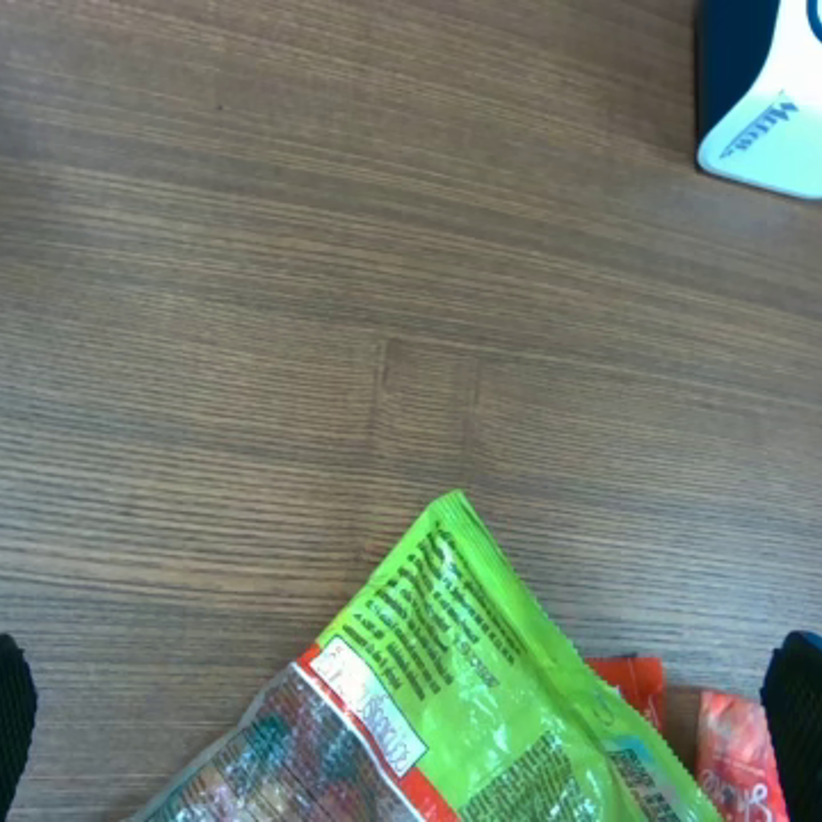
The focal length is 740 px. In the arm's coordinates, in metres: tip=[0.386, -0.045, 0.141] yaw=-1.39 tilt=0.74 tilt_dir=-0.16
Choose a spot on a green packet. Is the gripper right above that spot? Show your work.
Green packet: pixel (439, 718)
Going straight down, the gripper lands at: (257, 623)
Gap right in the image ≈ 0.054 m
Gap up in the image ≈ -0.027 m
Image right, in the arm's axes = (cos(yaw), sin(yaw)) = (cos(-1.39), sin(-1.39)) = (0.180, -0.984)
Image up, in the arm's axes = (-sin(yaw), cos(yaw)) = (0.984, 0.180)
Move = gap right × image right + gap up × image up = 0.054 × (0.180, -0.984) + (-0.027) × (0.984, 0.180) = (-0.017, -0.058) m
Target = tip + move = (0.386, -0.045) + (-0.017, -0.058) = (0.369, -0.103) m
Length of the move = √((-0.017)² + (-0.058)²) = 0.060 m
Lined up (within 0.02 m)? 0.060 ≥ 0.02, so no
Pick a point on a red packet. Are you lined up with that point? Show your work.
Red packet: pixel (734, 756)
Going straight down, the gripper lands at: (257, 623)
Gap right in the image ≈ 0.166 m
Gap up in the image ≈ -0.046 m
Image right, in the arm's axes = (cos(yaw), sin(yaw)) = (cos(-1.39), sin(-1.39)) = (0.180, -0.984)
Image up, in the arm's axes = (-sin(yaw), cos(yaw)) = (0.984, 0.180)
Move = gap right × image right + gap up × image up = 0.166 × (0.180, -0.984) + (-0.046) × (0.984, 0.180) = (-0.015, -0.172) m
Target = tip + move = (0.386, -0.045) + (-0.015, -0.172) = (0.371, -0.217) m
Length of the move = √((-0.015)² + (-0.172)²) = 0.173 m
Lined up (within 0.02 m)? 0.173 ≥ 0.02, so no
